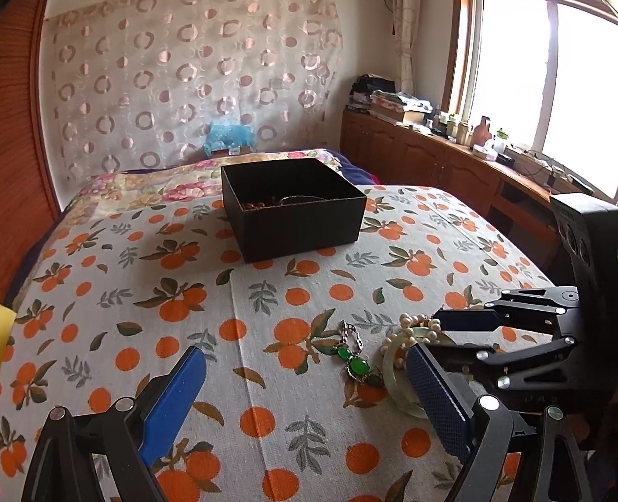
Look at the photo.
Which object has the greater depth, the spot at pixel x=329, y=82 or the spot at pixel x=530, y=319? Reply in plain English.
Probably the spot at pixel x=329, y=82.
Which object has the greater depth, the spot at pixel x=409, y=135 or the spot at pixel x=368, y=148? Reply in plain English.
Probably the spot at pixel x=368, y=148.
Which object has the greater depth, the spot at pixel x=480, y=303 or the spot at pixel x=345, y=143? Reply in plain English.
Probably the spot at pixel x=345, y=143.
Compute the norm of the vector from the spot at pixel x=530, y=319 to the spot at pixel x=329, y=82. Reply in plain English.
I'd say 2.27m.
